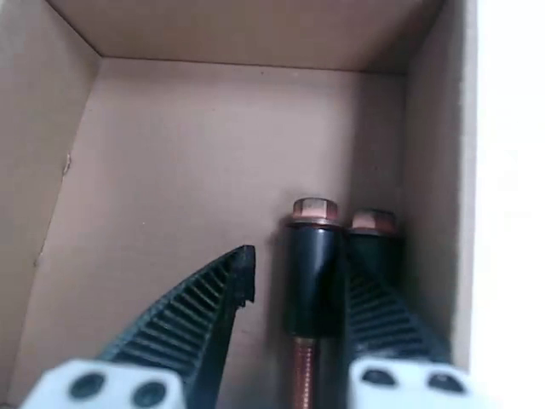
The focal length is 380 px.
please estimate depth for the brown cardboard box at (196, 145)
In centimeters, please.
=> 16.0 cm.
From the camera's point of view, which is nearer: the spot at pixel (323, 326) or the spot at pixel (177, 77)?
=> It's the spot at pixel (323, 326).
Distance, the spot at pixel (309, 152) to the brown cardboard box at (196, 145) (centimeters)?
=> Straight line: 4.7 cm.
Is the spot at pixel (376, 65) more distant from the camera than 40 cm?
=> no
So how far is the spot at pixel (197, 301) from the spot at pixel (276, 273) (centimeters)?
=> They're about 4.7 cm apart.
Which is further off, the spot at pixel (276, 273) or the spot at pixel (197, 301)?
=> The spot at pixel (276, 273) is further away.
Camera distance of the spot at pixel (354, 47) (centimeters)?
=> I'd say 14.8 cm.
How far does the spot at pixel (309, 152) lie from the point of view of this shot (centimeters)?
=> 15.5 cm, roughly.
